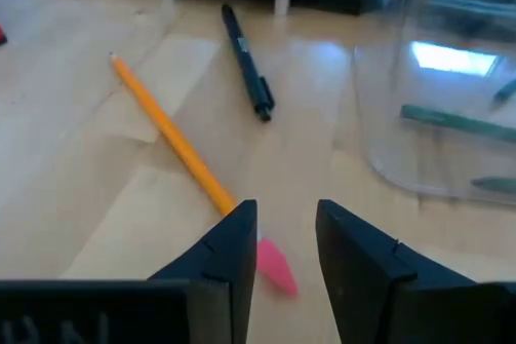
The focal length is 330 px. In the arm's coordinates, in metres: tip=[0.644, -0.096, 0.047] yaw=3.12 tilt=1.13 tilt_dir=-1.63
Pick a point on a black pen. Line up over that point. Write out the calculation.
Black pen: pixel (248, 62)
Going straight down, the gripper lands at: (274, 272)
Gap right in the image ~ -0.014 m
Gap up in the image ~ 0.142 m
Image right, in the arm's axes = (cos(yaw), sin(yaw)) = (cos(3.12), sin(3.12)) = (-1.000, 0.022)
Image up, in the arm's axes = (-sin(yaw), cos(yaw)) = (-0.022, -1.000)
Move = gap right * image right + gap up * image up = -0.014 * (-1.000, 0.022) + 0.142 * (-0.022, -1.000) = (0.011, -0.142) m
Goal = tip + move = (0.644, -0.096) + (0.011, -0.142) = (0.655, -0.238) m
Distance to move = sqrt(0.011**2 + (-0.142)**2) = 0.142 m
Lined up already (within 0.02 m)? 0.142 >= 0.02, so no
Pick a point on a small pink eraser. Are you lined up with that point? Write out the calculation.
Small pink eraser: pixel (276, 266)
Going straight down, the gripper lands at: (274, 272)
Gap right in the image ~ 0.001 m
Gap up in the image ~ 0.003 m
Image right, in the arm's axes = (cos(yaw), sin(yaw)) = (cos(3.12), sin(3.12)) = (-1.000, 0.022)
Image up, in the arm's axes = (-sin(yaw), cos(yaw)) = (-0.022, -1.000)
Move = gap right * image right + gap up * image up = 0.001 * (-1.000, 0.022) + 0.003 * (-0.022, -1.000) = (-0.001, -0.003) m
Goal = tip + move = (0.644, -0.096) + (-0.001, -0.003) = (0.643, -0.099) m
Distance to move = sqrt((-0.001)**2 + (-0.003)**2) = 0.003 m
Lined up (within 0.02 m)? 0.003 < 0.02, so yes
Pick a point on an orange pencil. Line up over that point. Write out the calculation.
Orange pencil: pixel (172, 135)
Going straight down, the gripper lands at: (274, 272)
Gap right in the image ~ -0.054 m
Gap up in the image ~ 0.076 m
Image right, in the arm's axes = (cos(yaw), sin(yaw)) = (cos(3.12), sin(3.12)) = (-1.000, 0.022)
Image up, in the arm's axes = (-sin(yaw), cos(yaw)) = (-0.022, -1.000)
Move = gap right * image right + gap up * image up = -0.054 * (-1.000, 0.022) + 0.076 * (-0.022, -1.000) = (0.052, -0.077) m
Goal = tip + move = (0.644, -0.096) + (0.052, -0.077) = (0.696, -0.173) m
Distance to move = sqrt(0.052**2 + (-0.077)**2) = 0.093 m
Lined up already (within 0.02 m)? 0.093 >= 0.02, so no
